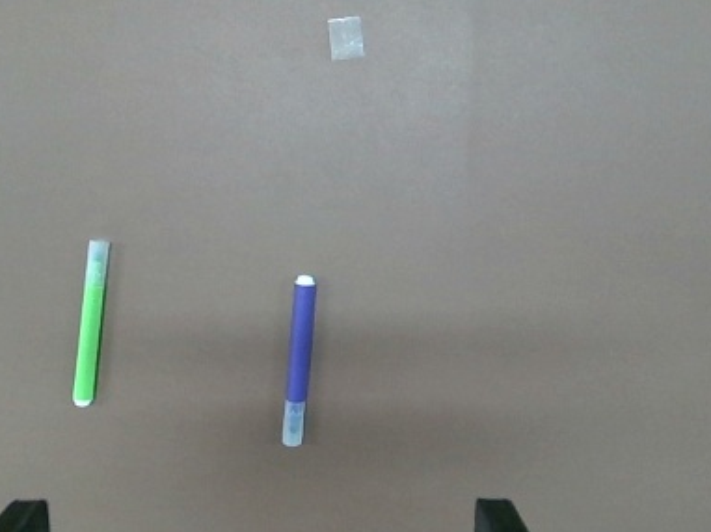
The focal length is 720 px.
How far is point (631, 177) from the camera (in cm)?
51.9
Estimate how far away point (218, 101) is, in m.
0.538
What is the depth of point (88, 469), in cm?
57.7
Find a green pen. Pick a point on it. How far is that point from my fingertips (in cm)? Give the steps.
Where the fingertips would meet: pixel (263, 516), depth ≈ 16.4 cm
Green pen: pixel (88, 322), depth ≈ 55.8 cm
Ahead = object depth - fingertip depth = 55.8 - 16.4 = 39.4 cm
Right of the fingertips ≈ -16.1 cm
Down from the fingertips ≈ -0.1 cm
Total distance = √(ahead² + right² + down²) = √(39.4² + (-16.1)² + (-0.1)²) = 42.6 cm
